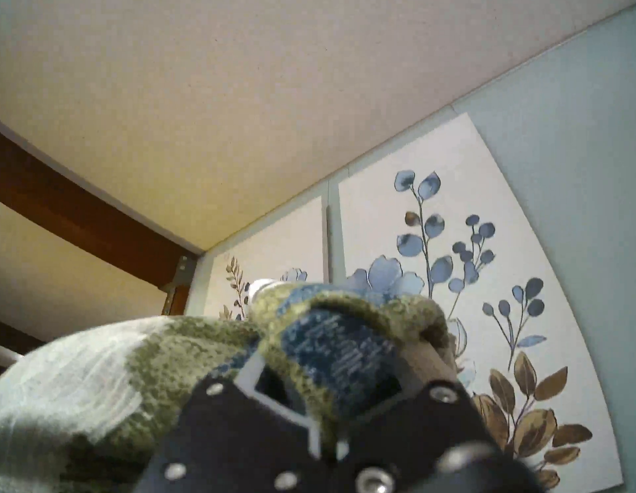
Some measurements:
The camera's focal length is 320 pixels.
Question: Determine whether the surface at column 185, row 246 is positioned farther from the camera than the surface at column 532, row 220.
Options: Yes | No
Answer: Yes

Question: Work out how far the surface at column 144, row 254 is from the camera's viewpoint.
Options: 3.1 m | 1.9 m
Answer: 1.9 m

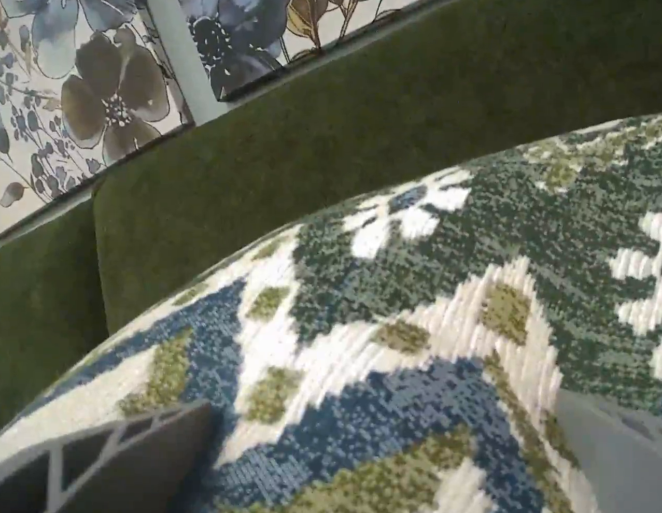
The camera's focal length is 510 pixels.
Question: Determine whether the surface at column 336, row 91 is positioned farther from the camera than the surface at column 131, row 46.
Options: No | Yes
Answer: No

Question: Work out how far the surface at column 50, row 24 is from the camera's viewpoint.
Options: 0.2 m | 0.1 m | 1.2 m | 0.5 m
Answer: 1.2 m

